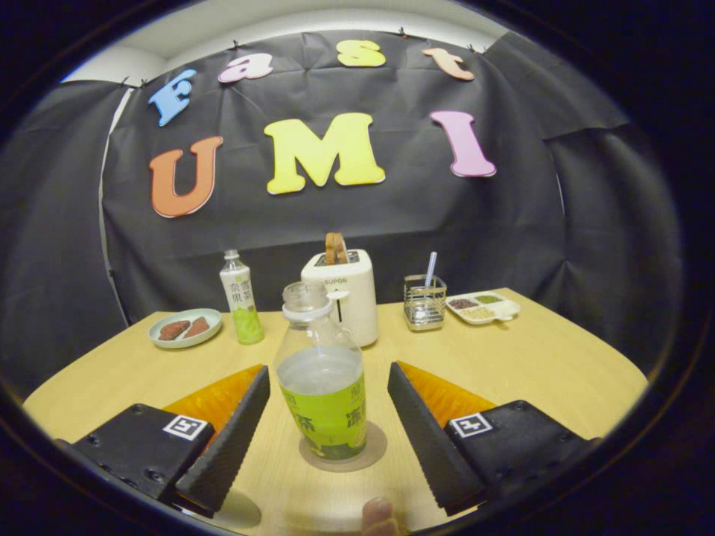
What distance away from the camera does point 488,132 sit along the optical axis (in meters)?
0.607

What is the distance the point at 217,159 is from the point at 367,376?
0.787 meters

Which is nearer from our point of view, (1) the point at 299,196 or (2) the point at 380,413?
(2) the point at 380,413

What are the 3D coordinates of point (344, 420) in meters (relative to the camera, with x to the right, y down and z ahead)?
(-0.005, 0.126, 0.138)

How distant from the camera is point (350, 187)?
637mm

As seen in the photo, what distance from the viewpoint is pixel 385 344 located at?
0.439m

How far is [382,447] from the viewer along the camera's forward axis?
18.8 centimetres

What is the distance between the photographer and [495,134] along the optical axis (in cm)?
60.8

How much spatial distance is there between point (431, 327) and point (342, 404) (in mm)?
368

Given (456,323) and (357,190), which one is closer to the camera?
(456,323)

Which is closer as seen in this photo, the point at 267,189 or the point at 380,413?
the point at 380,413

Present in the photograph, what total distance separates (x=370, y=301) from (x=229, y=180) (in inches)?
22.88

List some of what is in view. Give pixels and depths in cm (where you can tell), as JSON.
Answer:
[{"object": "toaster", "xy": [344, 296], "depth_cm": 38.2}, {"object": "wire basket", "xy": [424, 301]}, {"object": "plate", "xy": [185, 327], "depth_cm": 47.3}, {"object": "bottle", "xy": [323, 380], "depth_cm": 13.1}, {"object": "coaster", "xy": [374, 448], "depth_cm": 18.6}, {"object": "divided tray", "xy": [483, 307], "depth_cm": 49.3}]

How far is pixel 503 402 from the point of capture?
0.222 m

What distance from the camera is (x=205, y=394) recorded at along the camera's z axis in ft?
0.288

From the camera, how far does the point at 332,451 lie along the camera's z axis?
0.148 metres

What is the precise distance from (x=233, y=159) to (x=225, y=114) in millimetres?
243

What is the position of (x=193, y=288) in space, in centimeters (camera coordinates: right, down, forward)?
(-52.7, 7.4, 64.2)
